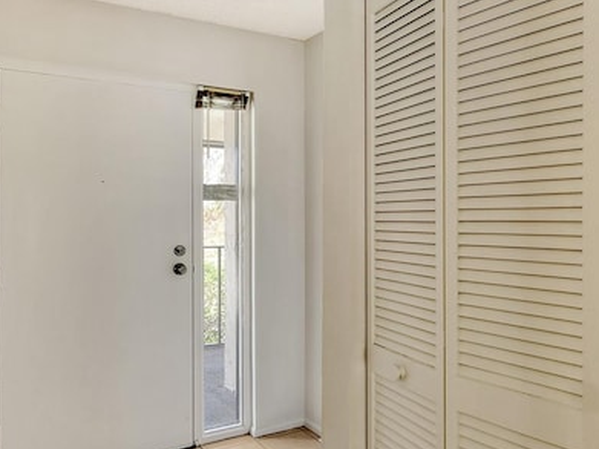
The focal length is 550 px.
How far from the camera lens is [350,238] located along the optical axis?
1.73m

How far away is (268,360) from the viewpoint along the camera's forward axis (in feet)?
10.4

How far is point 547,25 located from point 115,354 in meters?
2.48

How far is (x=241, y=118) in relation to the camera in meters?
3.20

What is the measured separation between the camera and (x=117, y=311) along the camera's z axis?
283cm

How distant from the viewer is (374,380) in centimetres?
165

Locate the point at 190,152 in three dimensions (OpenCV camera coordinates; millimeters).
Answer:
(-562, -376, 2998)

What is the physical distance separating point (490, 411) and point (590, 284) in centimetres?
42

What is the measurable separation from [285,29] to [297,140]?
60 cm

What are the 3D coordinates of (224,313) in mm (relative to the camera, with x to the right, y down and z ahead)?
(-421, 510, 3213)

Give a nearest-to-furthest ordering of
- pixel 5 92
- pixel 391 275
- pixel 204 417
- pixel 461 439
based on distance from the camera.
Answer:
pixel 461 439 → pixel 391 275 → pixel 5 92 → pixel 204 417

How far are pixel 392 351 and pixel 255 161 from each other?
5.96 ft

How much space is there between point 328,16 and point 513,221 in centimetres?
103

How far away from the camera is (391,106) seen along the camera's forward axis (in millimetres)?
1581

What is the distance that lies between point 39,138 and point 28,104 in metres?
0.15

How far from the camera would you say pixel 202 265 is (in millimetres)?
3047

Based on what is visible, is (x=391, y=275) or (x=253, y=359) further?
(x=253, y=359)

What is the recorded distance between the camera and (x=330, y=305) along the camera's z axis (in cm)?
185

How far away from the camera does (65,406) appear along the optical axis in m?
2.74

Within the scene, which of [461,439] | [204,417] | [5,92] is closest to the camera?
[461,439]

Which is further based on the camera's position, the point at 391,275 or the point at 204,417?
the point at 204,417

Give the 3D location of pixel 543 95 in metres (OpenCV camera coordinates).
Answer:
(0.49, -0.26, 1.08)
